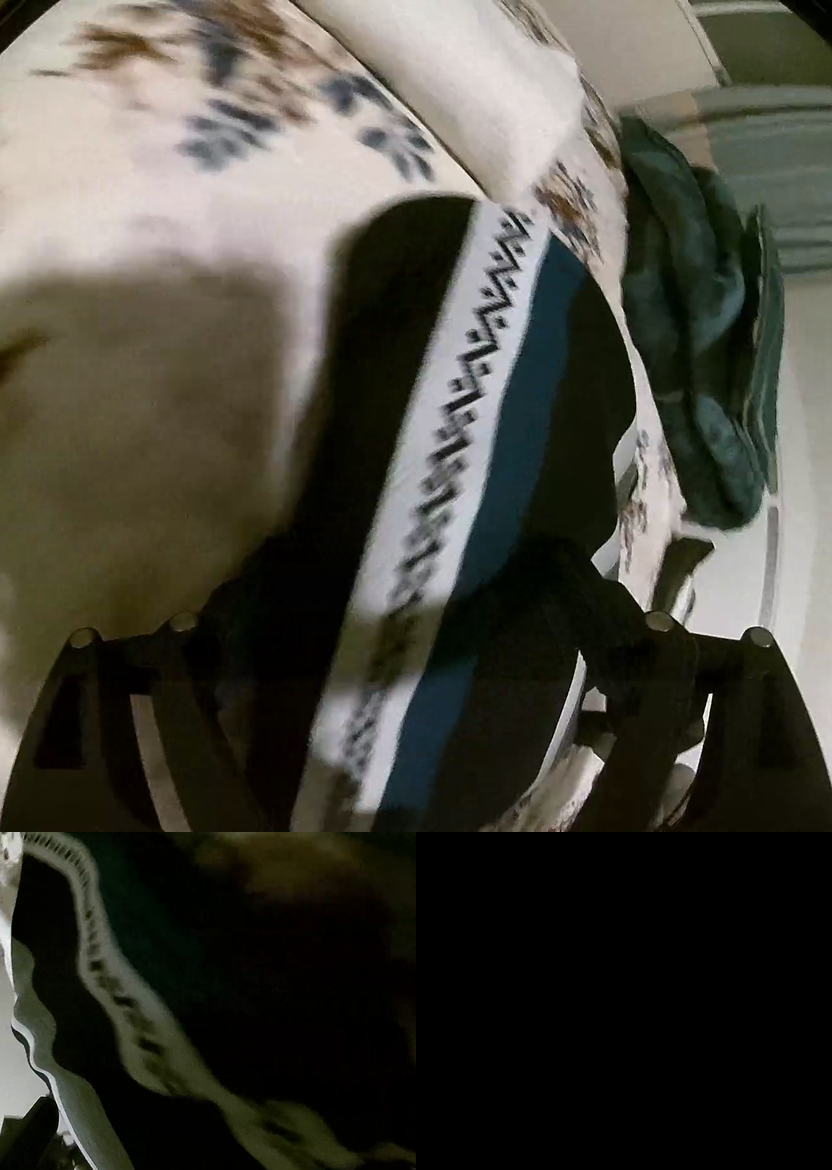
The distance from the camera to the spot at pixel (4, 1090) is 127 cm.
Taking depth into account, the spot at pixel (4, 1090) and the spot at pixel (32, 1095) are 22 cm apart.
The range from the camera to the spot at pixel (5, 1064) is 133 cm.
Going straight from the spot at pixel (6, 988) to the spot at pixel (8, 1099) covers 87 cm.
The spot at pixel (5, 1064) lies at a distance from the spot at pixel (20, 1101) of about 29 cm.
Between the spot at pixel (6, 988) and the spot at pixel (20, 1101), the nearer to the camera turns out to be the spot at pixel (20, 1101).
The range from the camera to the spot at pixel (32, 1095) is 136 cm.
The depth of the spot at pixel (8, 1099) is 126 cm.
